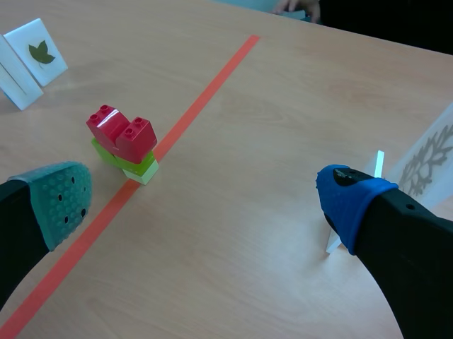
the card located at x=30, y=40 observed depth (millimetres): 433
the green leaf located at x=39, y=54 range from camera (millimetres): 453
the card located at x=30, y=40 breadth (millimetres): 60
